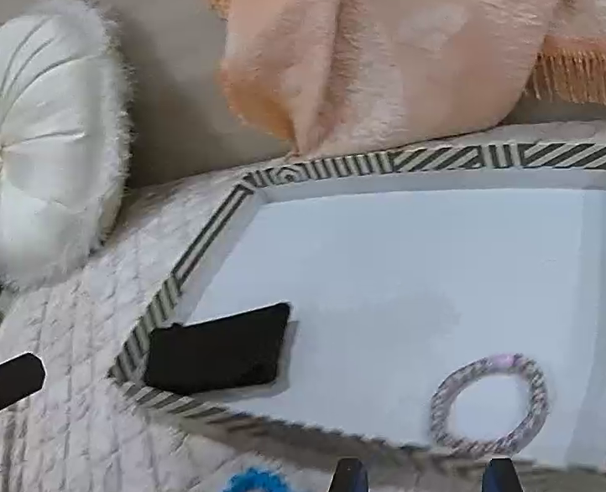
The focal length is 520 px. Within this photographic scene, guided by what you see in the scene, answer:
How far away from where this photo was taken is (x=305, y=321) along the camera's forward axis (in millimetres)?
343

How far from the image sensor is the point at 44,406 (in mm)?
435

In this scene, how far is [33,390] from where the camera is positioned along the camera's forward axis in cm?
22.0

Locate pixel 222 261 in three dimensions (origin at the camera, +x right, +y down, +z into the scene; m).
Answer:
(-0.070, 0.012, 0.446)

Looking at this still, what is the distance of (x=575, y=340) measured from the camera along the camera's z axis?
0.239 m

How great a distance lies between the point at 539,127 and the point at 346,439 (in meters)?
0.321

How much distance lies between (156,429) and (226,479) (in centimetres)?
8.4

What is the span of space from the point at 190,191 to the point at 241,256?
9.04 inches

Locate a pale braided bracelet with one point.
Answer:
[489,404]

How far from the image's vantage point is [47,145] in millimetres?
558

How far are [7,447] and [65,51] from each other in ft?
1.433

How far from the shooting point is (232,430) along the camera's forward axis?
0.304 meters

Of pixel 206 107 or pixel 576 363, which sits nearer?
pixel 576 363

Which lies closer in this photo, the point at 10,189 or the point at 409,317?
the point at 409,317

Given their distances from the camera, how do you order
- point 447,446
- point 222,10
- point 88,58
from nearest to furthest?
point 447,446 → point 222,10 → point 88,58

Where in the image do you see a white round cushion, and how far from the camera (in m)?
(39, 144), 0.561 m

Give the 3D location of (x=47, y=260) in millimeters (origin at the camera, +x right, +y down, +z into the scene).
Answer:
(-331, 4, 611)

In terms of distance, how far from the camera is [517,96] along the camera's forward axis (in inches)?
15.49

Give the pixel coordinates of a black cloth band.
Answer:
[219, 349]

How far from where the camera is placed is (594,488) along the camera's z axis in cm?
16.7
